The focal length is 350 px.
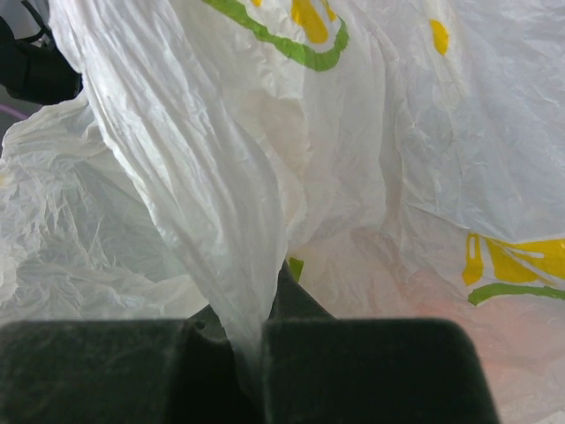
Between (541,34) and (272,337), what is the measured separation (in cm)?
23.4

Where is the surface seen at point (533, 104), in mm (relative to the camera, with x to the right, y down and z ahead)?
(134, -59, 185)

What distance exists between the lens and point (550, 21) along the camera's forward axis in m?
0.185

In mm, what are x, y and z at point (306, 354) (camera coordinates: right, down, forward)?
(2, 13, 32)

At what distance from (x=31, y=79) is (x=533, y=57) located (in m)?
0.460

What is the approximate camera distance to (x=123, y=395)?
0.030 metres

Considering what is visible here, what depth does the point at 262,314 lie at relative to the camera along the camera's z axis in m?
0.083

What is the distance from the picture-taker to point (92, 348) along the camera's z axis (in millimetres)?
32

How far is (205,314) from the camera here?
3.24 inches

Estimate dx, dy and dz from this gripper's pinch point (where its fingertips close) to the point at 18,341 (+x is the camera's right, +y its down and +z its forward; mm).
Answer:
(-19, -7, -116)

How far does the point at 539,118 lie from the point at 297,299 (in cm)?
17.8

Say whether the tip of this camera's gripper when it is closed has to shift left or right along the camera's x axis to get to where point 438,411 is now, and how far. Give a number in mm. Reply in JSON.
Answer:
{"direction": "right", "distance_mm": 19}

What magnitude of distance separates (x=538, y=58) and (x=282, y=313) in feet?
0.663

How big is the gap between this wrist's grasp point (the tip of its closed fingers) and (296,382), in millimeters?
119

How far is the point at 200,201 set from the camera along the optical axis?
8.8cm

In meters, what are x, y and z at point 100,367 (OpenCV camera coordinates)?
(-0.017, 0.014, 0.031)

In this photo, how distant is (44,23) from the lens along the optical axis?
47.7 cm

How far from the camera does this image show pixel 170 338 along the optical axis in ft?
0.109

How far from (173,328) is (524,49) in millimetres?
231

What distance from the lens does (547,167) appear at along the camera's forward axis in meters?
0.182
